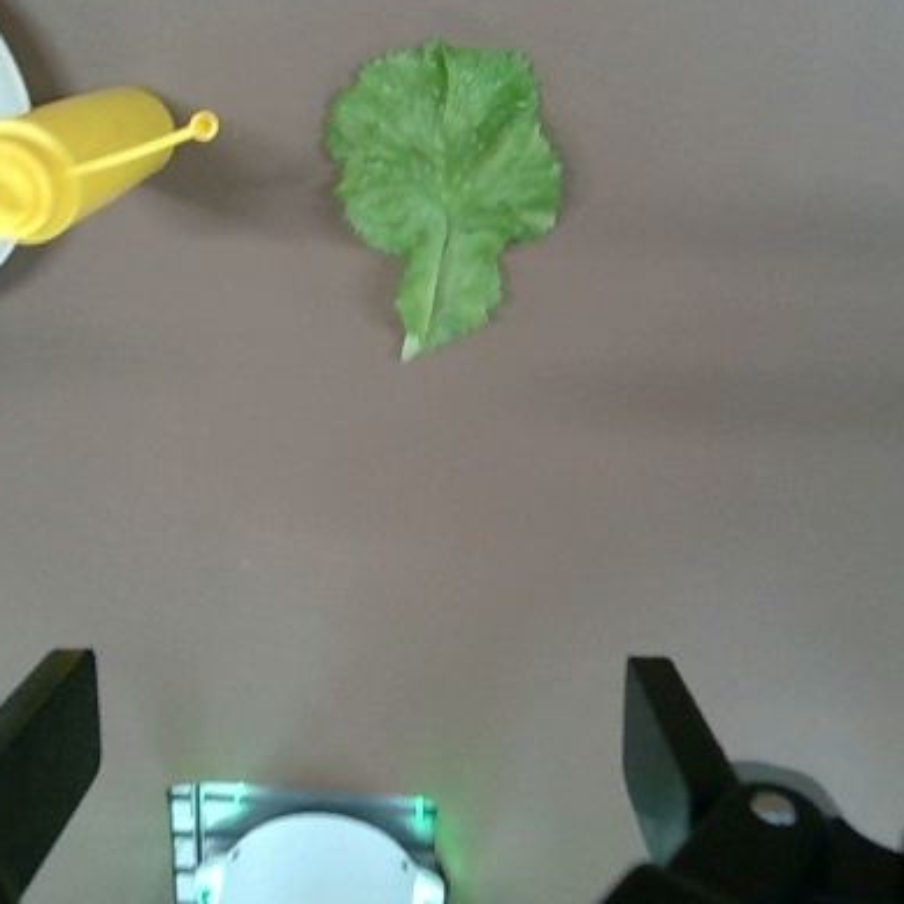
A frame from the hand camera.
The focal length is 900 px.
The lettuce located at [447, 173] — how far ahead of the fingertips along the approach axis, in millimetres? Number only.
310

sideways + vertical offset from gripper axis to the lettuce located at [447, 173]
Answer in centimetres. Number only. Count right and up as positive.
(+2.3, +11.5)

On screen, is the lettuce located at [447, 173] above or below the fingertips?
above

